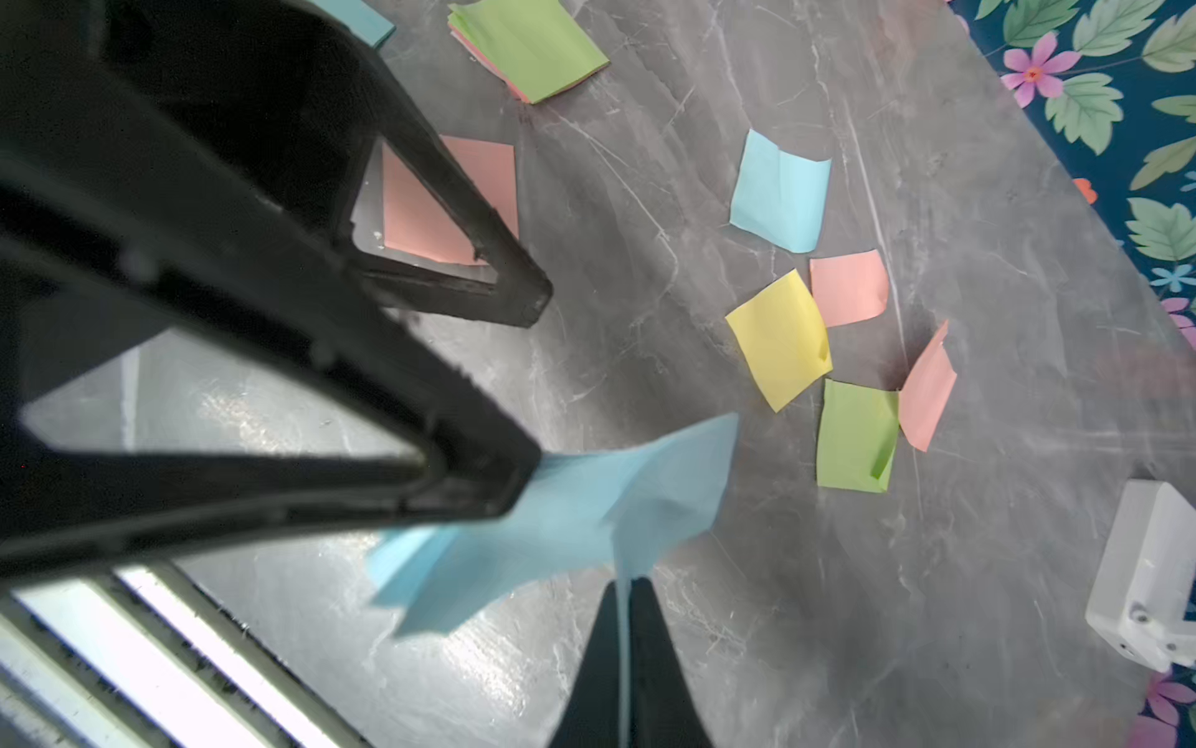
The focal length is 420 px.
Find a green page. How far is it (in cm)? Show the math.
Position in the image: (857, 432)
Endpoints: (851, 489), (864, 387)
Apparent size = sqrt((864 - 851)^2 + (489 - 387)^2) = 103 px
True size ≈ 7.4 cm
Distance = focal length * true size / apparent size = 420 * 7.4 / 103 = 30.2 cm
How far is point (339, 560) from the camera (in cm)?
23.1
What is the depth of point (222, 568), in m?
0.217
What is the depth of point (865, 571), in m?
0.313
